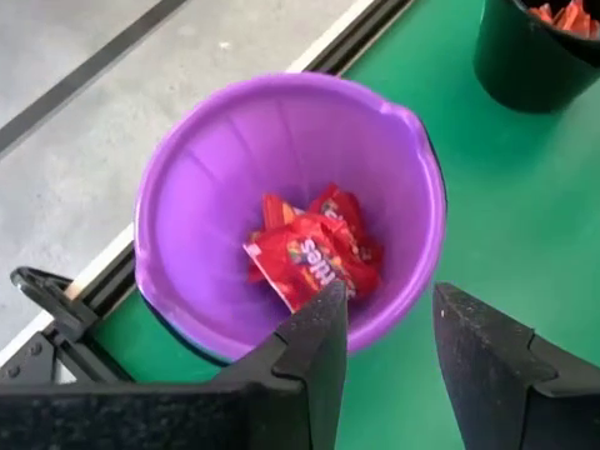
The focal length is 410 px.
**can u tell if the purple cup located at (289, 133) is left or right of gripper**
left

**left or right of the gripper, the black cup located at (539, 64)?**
right

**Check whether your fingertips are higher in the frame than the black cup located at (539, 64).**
no

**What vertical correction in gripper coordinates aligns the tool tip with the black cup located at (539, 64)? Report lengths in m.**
up 0.069

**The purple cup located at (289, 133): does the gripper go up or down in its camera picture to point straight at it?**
up

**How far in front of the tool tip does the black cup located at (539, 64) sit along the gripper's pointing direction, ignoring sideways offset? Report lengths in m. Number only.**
0.240

